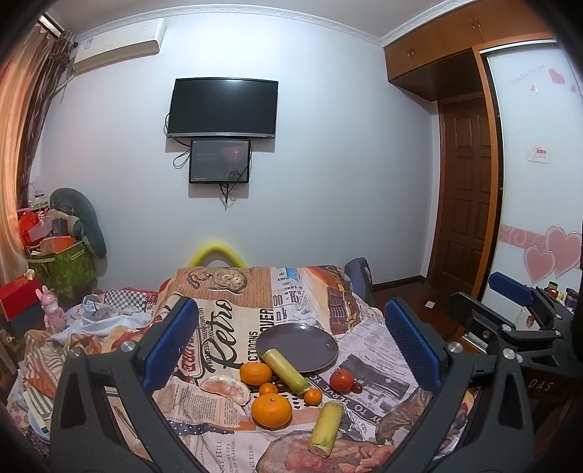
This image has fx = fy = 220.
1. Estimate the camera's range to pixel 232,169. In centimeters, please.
~134.9 centimeters
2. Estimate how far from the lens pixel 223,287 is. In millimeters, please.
~713 millimeters
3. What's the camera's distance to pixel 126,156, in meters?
~1.168 meters
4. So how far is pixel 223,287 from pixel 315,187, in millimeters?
~1130 millimeters
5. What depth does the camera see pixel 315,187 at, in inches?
~64.1 inches
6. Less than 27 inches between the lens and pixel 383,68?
No
